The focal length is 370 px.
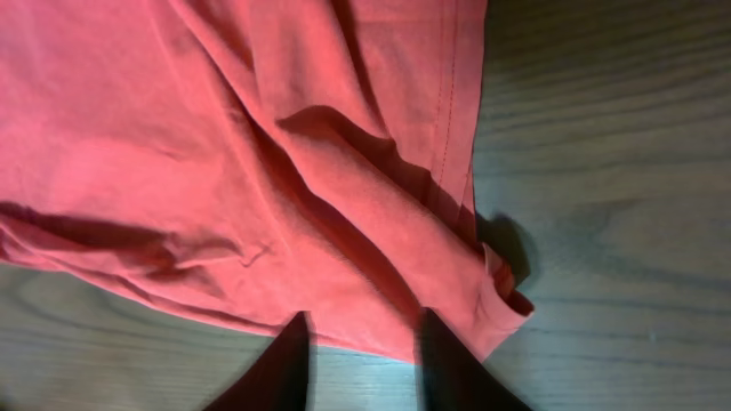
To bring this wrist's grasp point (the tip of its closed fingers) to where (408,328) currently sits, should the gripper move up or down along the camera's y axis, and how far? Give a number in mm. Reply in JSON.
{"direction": "down", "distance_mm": 31}

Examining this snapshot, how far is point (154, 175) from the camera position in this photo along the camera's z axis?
0.227m

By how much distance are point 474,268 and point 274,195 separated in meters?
0.107

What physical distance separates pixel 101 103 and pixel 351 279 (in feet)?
0.595

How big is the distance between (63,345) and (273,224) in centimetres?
26.9

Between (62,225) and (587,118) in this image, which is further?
(62,225)

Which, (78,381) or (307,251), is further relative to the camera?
(78,381)

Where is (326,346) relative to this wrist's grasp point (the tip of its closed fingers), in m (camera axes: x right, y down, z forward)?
(-0.024, 0.060, 0.151)

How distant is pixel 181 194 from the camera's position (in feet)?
0.747

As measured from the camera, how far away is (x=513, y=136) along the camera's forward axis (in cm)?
17.0

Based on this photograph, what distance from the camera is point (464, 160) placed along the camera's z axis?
0.586ft

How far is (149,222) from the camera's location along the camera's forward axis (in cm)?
24.3

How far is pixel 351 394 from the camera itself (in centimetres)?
25.5

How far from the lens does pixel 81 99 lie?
0.726 ft

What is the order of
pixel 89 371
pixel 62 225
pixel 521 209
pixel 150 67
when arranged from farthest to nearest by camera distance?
pixel 89 371
pixel 62 225
pixel 150 67
pixel 521 209

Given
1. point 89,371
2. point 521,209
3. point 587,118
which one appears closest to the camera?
point 587,118

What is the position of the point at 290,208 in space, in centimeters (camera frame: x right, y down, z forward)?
(-3.7, 0.2, 19.2)

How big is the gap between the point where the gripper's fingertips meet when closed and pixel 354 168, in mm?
96

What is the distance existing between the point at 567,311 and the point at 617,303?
23 mm

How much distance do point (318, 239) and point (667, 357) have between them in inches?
7.49

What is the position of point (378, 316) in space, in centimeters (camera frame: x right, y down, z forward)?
(0.9, 6.1, 19.9)

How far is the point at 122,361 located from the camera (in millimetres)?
309

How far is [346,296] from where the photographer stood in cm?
20.1

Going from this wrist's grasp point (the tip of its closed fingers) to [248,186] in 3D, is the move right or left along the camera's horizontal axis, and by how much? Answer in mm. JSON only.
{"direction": "left", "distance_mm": 63}

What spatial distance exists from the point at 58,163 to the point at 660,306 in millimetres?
363

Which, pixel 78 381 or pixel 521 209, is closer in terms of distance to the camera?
pixel 521 209

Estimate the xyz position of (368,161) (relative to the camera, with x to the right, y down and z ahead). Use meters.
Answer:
(0.003, -0.020, 0.178)
